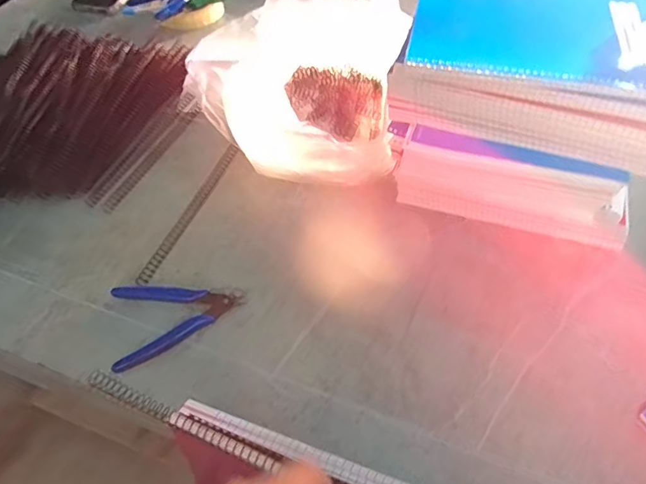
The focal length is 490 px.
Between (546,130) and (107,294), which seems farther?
(107,294)

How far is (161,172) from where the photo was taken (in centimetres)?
61.9

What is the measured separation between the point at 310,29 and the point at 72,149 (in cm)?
33.0

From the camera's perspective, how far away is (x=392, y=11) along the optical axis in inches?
26.56

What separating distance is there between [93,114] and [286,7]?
27.6 centimetres

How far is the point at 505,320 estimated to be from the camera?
465 millimetres

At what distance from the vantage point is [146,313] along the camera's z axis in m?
0.50

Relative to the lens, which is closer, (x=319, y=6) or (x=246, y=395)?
(x=246, y=395)

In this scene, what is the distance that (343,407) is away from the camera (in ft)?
1.41

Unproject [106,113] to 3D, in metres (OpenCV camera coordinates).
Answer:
(-0.264, -0.160, 0.653)

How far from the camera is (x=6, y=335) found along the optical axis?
513mm

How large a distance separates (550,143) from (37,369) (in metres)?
0.51

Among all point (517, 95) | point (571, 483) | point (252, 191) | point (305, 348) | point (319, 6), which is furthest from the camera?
point (319, 6)

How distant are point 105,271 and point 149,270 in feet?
0.16

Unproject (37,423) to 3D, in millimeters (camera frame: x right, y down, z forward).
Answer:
(-748, 482, 1425)

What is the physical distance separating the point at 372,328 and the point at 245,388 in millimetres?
127

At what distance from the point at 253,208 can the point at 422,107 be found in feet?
0.75

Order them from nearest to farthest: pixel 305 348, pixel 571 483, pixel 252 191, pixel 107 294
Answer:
pixel 571 483 → pixel 305 348 → pixel 107 294 → pixel 252 191

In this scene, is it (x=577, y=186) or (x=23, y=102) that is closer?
(x=577, y=186)

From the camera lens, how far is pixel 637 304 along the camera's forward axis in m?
0.46

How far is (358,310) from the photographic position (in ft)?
1.59

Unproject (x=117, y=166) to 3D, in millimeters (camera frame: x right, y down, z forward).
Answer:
(-240, -90, 625)

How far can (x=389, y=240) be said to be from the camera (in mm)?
532
